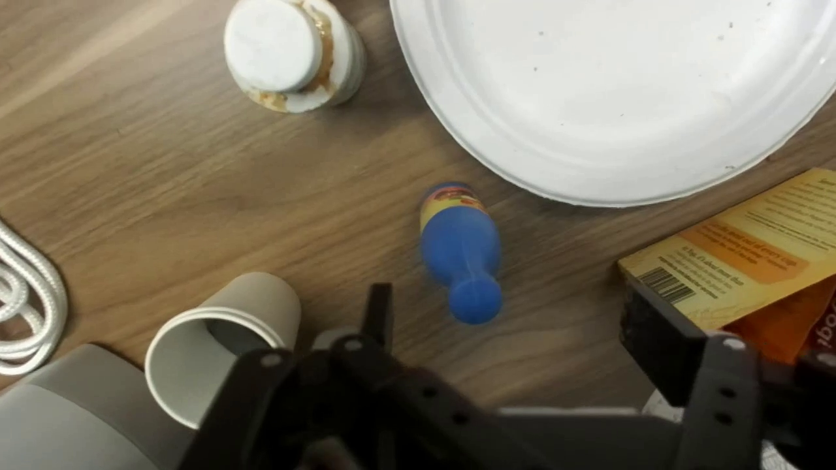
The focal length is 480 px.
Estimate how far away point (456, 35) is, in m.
0.22
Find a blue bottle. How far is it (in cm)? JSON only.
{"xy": [460, 248], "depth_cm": 17.0}
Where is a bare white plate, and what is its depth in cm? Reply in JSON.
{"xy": [588, 98], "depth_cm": 23.6}
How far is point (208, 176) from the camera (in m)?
0.25
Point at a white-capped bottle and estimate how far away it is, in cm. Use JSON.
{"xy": [294, 55], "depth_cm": 14.0}
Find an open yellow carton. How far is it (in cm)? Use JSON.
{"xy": [752, 242], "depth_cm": 21.9}
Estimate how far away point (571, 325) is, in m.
0.28
